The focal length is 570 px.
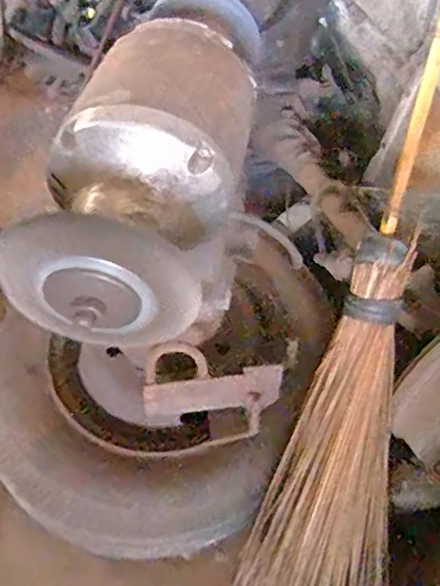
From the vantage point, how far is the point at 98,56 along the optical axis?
4.579 feet

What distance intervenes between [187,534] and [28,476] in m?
0.210

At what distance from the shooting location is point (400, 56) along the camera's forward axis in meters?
1.039

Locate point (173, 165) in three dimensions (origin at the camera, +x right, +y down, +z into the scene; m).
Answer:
(-0.036, -0.102, 0.454)

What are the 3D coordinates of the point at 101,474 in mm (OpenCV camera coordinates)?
(-140, 215, 828)

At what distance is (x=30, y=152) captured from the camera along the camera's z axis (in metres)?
1.536

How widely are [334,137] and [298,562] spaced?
71.2 cm

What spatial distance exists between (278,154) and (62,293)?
2.179 feet

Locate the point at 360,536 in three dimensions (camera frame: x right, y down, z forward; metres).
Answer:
(0.162, 0.260, 0.694)

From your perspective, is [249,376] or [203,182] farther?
[249,376]

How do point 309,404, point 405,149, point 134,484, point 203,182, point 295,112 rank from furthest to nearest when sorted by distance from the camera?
point 295,112
point 134,484
point 309,404
point 405,149
point 203,182

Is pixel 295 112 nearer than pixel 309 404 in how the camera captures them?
No

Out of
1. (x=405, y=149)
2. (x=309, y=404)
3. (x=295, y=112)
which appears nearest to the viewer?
(x=405, y=149)

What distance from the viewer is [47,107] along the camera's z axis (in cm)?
147.9

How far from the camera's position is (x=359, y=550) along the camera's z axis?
69.4 cm

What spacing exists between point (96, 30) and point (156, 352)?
98.5 cm

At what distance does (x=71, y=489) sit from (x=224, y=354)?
0.788 feet

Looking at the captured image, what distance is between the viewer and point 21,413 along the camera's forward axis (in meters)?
0.850

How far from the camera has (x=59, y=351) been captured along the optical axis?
88.6cm

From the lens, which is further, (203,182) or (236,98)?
(236,98)

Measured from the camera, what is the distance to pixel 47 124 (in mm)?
1491

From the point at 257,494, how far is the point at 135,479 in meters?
0.156

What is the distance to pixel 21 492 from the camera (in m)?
0.830
